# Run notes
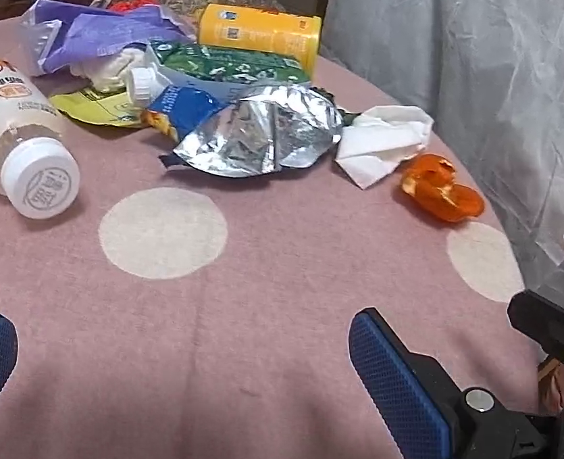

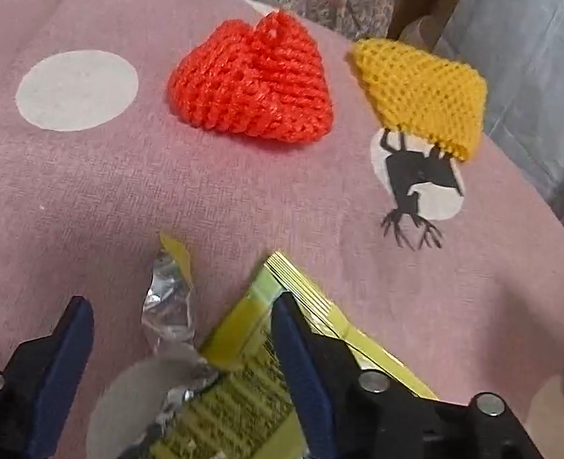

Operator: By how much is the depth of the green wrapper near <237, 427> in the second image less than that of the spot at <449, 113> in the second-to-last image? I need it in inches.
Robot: 20.9
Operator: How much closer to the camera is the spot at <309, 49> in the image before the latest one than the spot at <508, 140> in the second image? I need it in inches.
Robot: 8.3
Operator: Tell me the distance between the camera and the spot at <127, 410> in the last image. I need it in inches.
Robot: 5.1
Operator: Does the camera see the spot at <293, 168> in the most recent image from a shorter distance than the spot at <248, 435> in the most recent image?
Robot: No
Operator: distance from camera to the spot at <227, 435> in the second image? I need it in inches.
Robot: 5.2
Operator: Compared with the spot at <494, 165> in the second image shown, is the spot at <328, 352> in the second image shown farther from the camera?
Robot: No
